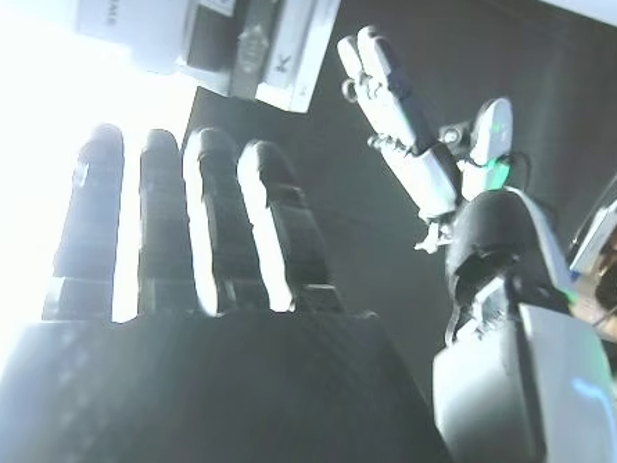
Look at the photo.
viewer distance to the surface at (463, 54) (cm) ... 87
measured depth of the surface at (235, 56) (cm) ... 28
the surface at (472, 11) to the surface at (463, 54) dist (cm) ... 7
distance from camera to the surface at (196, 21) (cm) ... 25
